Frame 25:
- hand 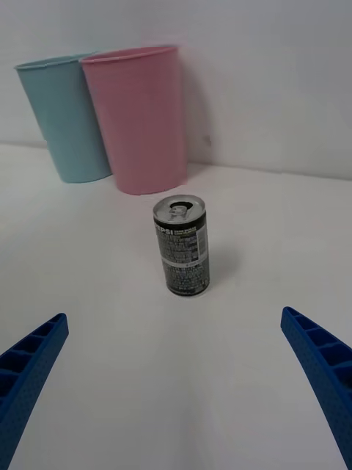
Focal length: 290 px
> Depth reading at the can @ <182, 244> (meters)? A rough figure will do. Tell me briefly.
0.28 meters.
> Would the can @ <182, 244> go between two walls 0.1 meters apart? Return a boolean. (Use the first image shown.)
true
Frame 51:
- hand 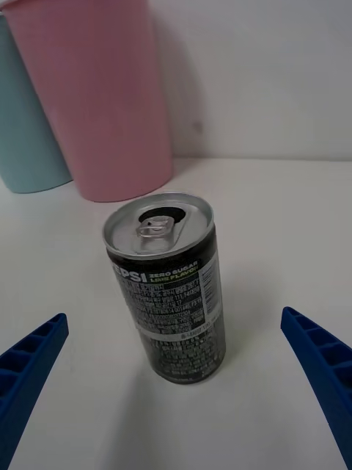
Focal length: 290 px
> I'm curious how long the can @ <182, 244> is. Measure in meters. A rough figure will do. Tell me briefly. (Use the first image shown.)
0.11 meters end to end.
